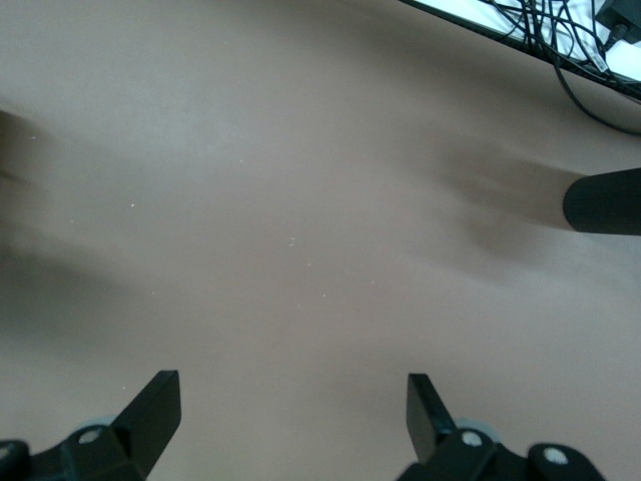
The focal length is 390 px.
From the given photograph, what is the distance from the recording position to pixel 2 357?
641 millimetres

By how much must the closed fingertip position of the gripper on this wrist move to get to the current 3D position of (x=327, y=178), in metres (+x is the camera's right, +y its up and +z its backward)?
(0.017, 0.163, -0.473)

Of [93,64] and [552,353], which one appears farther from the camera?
[552,353]

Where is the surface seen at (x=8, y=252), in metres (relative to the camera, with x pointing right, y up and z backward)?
(-0.516, -0.016, -0.630)

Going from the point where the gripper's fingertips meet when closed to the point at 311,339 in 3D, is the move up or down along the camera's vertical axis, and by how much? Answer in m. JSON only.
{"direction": "down", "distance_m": 0.104}

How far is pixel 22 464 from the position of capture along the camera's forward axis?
99 millimetres

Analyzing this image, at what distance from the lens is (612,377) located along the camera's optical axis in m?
0.671

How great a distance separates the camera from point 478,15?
62.5cm

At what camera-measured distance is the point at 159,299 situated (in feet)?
2.105

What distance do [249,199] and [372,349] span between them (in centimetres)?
32.3

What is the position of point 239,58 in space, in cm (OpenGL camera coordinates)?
(-13.4, 29.6, -62.1)

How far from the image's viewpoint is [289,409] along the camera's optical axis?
0.659 metres

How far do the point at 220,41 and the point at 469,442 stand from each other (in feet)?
2.198

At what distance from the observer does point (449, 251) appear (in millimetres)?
650

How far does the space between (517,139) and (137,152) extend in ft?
2.051

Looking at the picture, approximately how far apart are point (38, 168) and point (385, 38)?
0.601 m

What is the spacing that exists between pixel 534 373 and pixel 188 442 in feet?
1.993

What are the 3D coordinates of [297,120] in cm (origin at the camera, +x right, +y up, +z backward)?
(-4.1, 19.7, -63.0)

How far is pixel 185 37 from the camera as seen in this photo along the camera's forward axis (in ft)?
2.023

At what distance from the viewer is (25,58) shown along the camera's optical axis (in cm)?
61.2

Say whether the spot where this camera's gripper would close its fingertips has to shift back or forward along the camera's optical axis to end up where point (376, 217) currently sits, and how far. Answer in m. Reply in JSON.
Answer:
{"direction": "forward", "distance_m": 0.479}

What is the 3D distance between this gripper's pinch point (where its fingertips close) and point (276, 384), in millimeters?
529

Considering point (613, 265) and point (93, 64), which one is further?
point (613, 265)

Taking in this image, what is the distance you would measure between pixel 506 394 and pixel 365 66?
60.5 centimetres
